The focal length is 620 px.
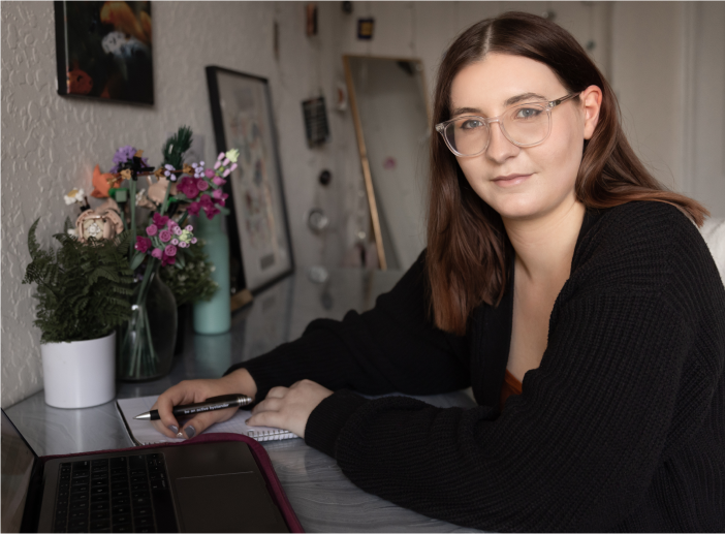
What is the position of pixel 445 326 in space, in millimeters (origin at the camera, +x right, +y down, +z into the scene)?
(158, 114, 1187)

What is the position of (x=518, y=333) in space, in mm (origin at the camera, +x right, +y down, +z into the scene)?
(290, 122, 1157)

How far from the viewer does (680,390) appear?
2.53 ft

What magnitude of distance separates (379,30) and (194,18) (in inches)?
83.8

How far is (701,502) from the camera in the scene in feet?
2.64

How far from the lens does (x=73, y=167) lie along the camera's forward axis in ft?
3.98

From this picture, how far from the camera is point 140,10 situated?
55.6 inches

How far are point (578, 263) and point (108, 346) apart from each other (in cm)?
78

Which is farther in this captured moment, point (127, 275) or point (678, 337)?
point (127, 275)

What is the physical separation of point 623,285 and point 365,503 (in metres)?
0.41

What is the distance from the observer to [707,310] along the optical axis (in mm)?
778

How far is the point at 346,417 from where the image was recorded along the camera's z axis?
2.97ft

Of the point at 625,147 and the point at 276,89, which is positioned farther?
the point at 276,89

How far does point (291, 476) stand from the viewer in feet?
2.74

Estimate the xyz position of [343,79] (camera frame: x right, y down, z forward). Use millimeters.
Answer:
(-104, -1023, 3398)

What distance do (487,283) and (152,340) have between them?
0.65 meters

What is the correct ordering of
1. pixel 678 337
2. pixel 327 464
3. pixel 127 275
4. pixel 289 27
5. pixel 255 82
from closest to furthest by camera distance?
pixel 678 337, pixel 327 464, pixel 127 275, pixel 255 82, pixel 289 27

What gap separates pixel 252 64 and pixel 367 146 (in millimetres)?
1141

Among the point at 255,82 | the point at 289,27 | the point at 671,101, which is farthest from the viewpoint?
the point at 671,101

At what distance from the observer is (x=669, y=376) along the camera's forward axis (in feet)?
2.27

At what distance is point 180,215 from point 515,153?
2.37 ft

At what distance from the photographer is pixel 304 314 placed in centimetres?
179

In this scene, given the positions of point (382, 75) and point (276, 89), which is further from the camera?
point (382, 75)
